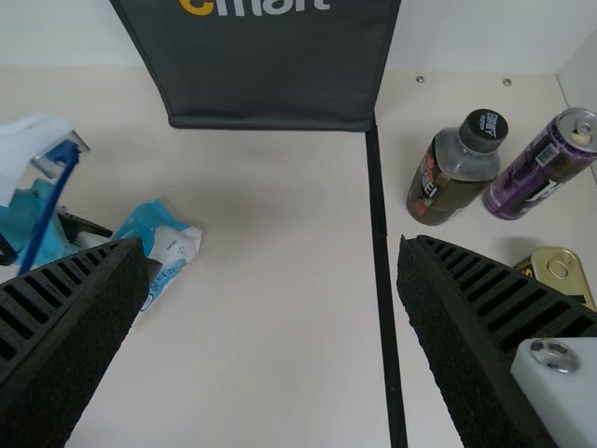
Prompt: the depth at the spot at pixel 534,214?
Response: 49.3 centimetres

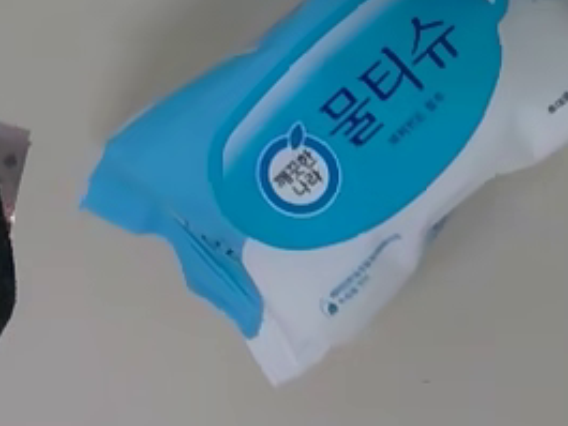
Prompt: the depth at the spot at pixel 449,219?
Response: 25.5 centimetres

